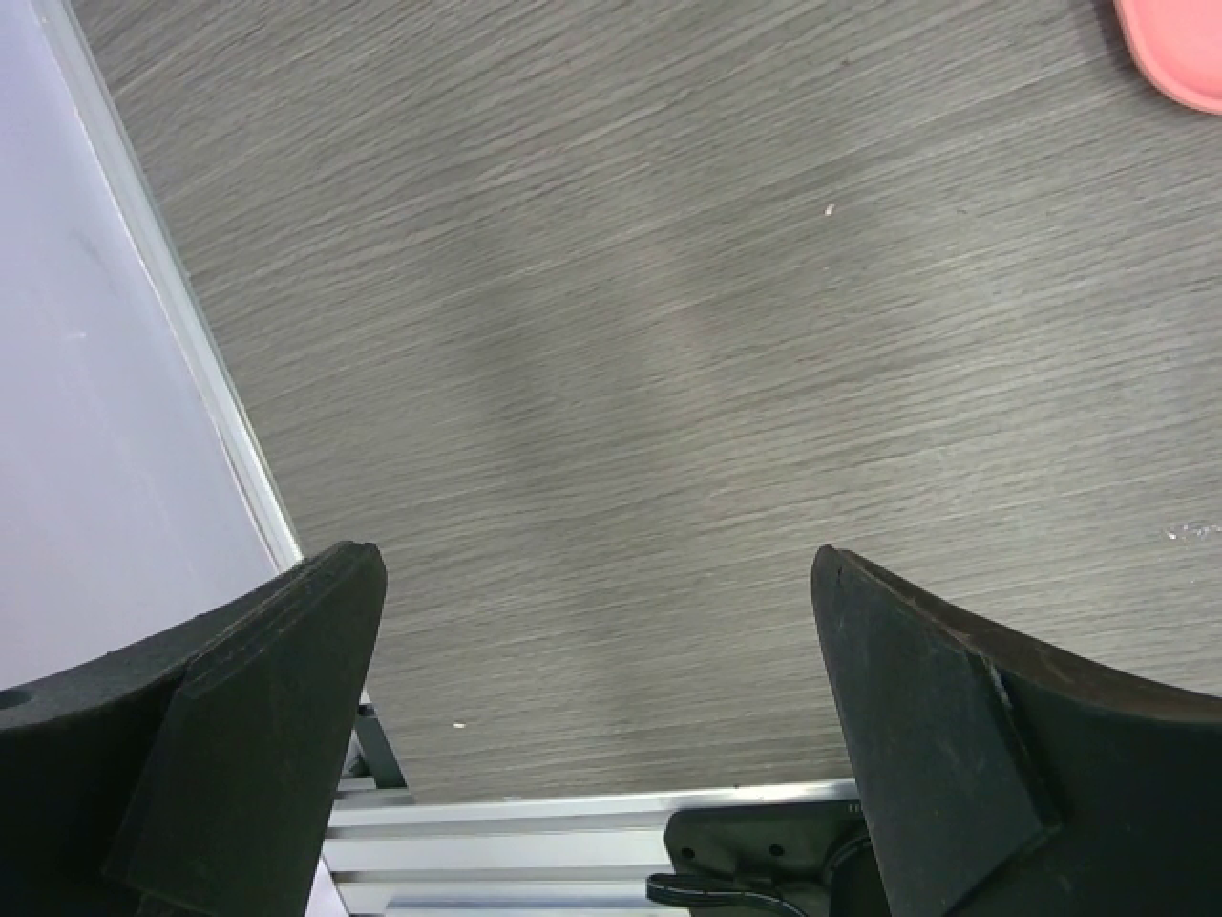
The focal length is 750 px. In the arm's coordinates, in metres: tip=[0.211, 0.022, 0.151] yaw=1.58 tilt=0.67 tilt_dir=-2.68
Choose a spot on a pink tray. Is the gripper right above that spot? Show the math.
Pink tray: pixel (1173, 37)
Spot straight below the gripper: (721, 413)
Offset right in the picture ≈ 0.119 m
Offset up in the picture ≈ 0.114 m
Picture right, in the arm's axes = (cos(yaw), sin(yaw)) = (cos(1.58), sin(1.58)) = (-0.009, 1.000)
Picture up, in the arm's axes = (-sin(yaw), cos(yaw)) = (-1.000, -0.009)
Move = offset right × picture right + offset up × picture up = 0.119 × (-0.009, 1.000) + 0.114 × (-1.000, -0.009) = (-0.115, 0.118) m
Goal = tip + move = (0.211, 0.022) + (-0.115, 0.118) = (0.096, 0.140) m
Length of the move = √((-0.115)² + 0.118²) = 0.165 m
Lined up (within 0.02 m)? 0.165 ≥ 0.02, so no
